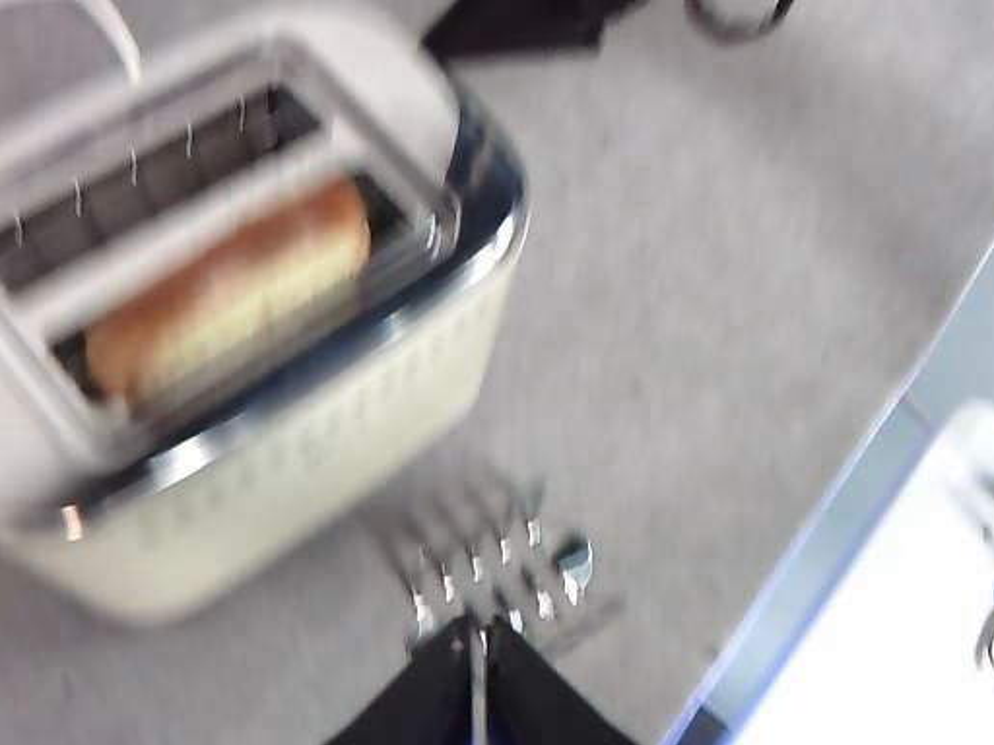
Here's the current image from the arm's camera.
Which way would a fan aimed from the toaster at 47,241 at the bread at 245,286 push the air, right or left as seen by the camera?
right
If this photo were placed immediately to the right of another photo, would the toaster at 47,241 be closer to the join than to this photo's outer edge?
yes
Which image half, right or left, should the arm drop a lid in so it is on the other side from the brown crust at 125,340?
right
